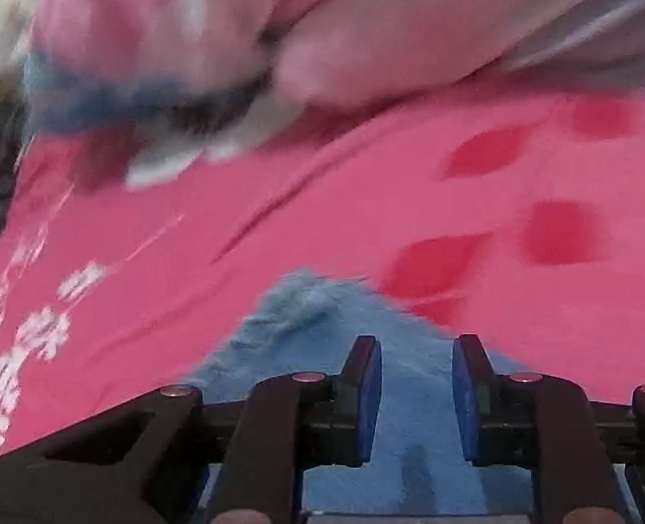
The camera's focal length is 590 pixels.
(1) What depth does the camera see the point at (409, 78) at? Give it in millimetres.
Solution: 385 millimetres
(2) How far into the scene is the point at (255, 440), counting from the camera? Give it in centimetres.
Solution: 7.9 centimetres
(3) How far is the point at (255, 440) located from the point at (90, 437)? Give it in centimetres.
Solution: 2.5 centimetres
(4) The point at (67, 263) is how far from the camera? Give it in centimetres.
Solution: 48.5 centimetres
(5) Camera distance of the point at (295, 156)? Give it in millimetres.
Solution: 433 millimetres
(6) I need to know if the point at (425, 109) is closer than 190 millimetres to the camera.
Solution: no
